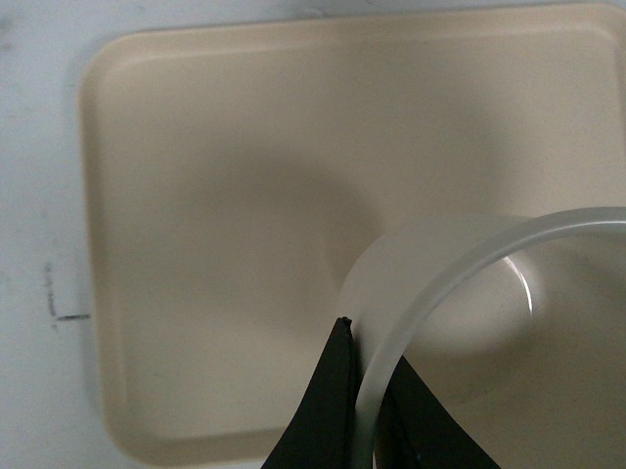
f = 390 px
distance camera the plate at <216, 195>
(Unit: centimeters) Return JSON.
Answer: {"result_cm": 20.0}
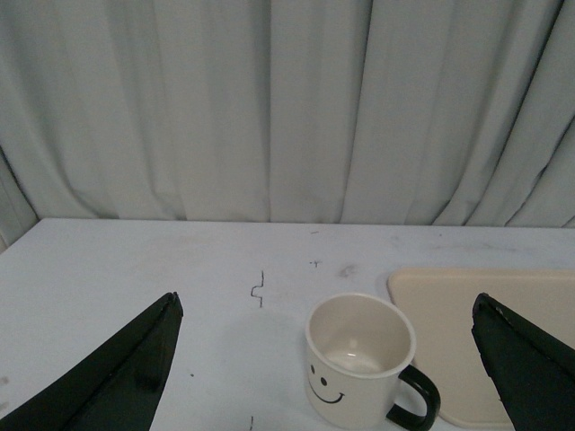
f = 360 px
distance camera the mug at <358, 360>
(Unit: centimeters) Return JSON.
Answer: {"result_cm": 38.4}
